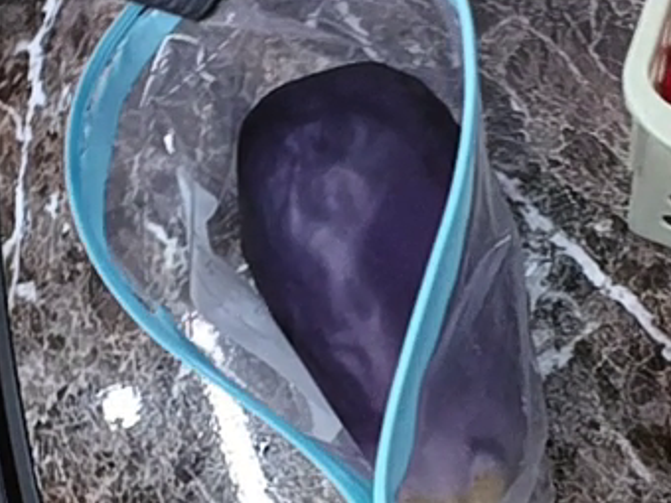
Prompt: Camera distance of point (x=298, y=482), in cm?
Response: 21 cm

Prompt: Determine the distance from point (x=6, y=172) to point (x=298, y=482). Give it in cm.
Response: 21 cm

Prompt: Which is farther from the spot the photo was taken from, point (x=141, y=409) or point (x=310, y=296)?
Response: Point (x=141, y=409)

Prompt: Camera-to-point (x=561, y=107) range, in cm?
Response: 24 cm

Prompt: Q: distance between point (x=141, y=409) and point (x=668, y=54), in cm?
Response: 21 cm

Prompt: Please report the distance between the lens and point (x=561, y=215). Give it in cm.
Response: 22 cm

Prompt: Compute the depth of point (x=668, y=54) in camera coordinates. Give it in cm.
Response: 16 cm

